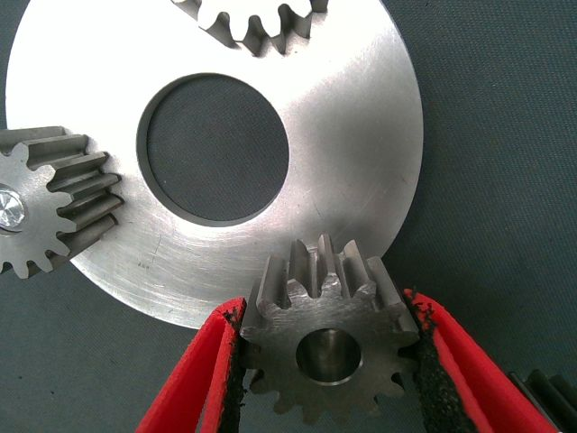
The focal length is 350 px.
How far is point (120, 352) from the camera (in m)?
0.147
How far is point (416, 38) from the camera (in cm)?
11.0
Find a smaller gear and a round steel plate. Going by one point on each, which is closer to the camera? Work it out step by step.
Smaller gear: pixel (330, 352), depth ≈ 8.4 cm
Round steel plate: pixel (360, 134), depth ≈ 11.1 cm
Comparison: 8.4 < 11.1
Closer: smaller gear
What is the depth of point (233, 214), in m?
0.125
